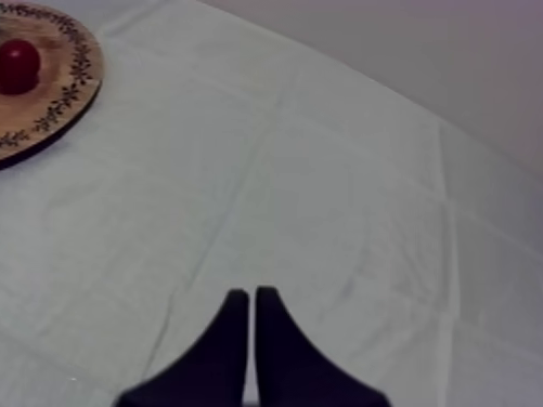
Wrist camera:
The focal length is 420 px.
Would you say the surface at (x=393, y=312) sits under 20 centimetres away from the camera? No.
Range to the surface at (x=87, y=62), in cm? 43.4
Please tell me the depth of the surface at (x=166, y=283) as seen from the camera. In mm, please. 289
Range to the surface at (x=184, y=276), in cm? 29.7
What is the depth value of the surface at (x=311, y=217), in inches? 14.6
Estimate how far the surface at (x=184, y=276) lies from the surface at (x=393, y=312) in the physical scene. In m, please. 0.165
